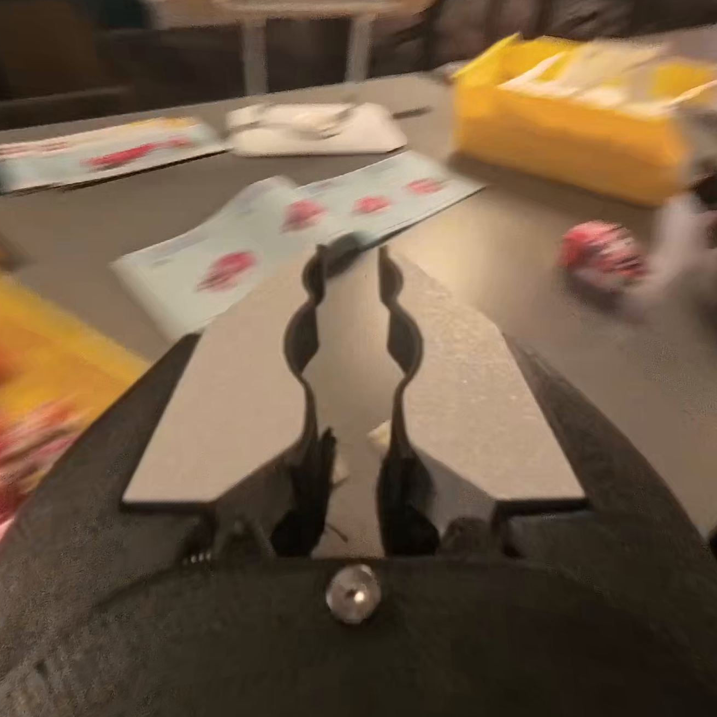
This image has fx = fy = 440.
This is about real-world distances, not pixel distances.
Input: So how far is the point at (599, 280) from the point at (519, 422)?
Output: 404 mm
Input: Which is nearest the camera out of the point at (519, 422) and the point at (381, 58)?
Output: The point at (519, 422)
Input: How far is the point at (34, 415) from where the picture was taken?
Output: 278 mm
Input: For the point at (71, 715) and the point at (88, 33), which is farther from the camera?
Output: The point at (88, 33)
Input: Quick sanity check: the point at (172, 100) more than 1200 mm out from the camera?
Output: Yes
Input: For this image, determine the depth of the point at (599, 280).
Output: 415 mm
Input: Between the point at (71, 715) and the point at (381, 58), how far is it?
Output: 3736 mm
